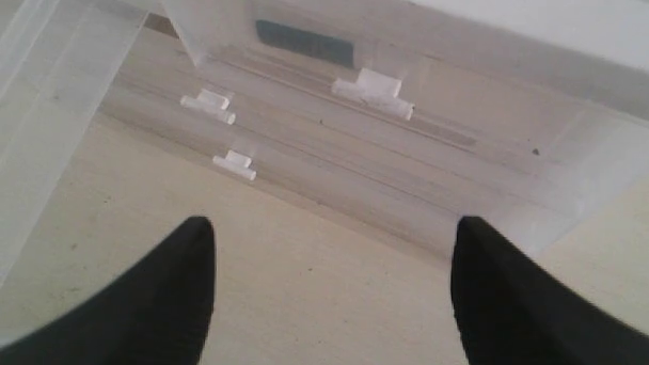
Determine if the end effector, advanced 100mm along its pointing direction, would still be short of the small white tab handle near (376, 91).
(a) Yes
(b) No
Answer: (b)
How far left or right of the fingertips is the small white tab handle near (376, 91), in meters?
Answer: 0.015m right
